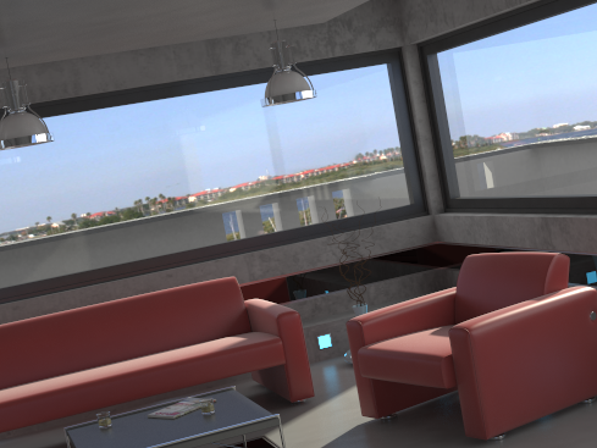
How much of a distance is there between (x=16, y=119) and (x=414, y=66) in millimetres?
3890

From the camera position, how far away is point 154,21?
6.44 metres

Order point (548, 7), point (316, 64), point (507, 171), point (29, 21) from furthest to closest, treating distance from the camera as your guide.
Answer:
1. point (316, 64)
2. point (507, 171)
3. point (548, 7)
4. point (29, 21)

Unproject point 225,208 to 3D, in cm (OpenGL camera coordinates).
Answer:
(-61, 13, -912)

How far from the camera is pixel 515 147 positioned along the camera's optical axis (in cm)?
831

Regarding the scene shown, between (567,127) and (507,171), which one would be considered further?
(507,171)

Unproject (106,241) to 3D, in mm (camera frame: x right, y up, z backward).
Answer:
(-1556, -140, -8824)

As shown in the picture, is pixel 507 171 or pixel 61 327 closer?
pixel 61 327

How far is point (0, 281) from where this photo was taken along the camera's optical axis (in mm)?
8579

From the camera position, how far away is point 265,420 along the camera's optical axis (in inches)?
218

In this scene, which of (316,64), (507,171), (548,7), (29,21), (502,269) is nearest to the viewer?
(29,21)

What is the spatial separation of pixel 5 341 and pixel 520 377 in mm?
3727

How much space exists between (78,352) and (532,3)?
159 inches

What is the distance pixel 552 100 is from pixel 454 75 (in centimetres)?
149

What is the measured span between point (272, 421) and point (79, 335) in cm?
269

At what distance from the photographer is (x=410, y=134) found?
9565 mm

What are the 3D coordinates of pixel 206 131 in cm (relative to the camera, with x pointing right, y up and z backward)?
(-76, 77, -906)

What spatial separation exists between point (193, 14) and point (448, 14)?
281cm

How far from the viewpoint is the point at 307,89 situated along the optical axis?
7393 mm

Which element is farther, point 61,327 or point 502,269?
point 61,327

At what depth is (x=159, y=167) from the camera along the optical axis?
29.4ft

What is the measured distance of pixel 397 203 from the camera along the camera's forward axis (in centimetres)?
960

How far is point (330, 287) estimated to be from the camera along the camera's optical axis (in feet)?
30.4
